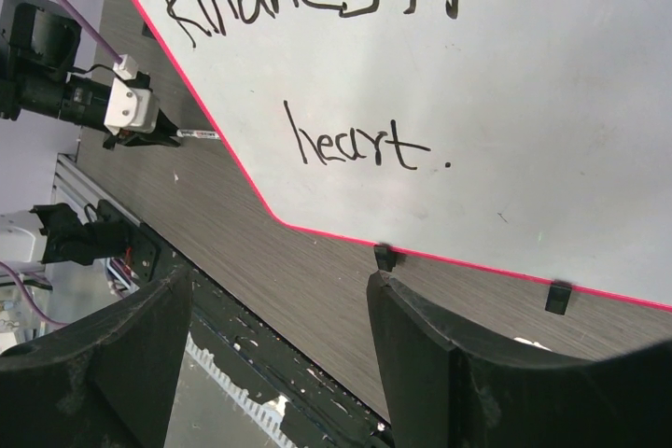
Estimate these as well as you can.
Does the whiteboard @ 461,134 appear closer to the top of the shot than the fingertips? yes
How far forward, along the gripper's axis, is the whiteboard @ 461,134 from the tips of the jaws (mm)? 113
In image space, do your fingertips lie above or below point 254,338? above
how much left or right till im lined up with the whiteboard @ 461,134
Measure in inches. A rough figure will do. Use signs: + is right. 4
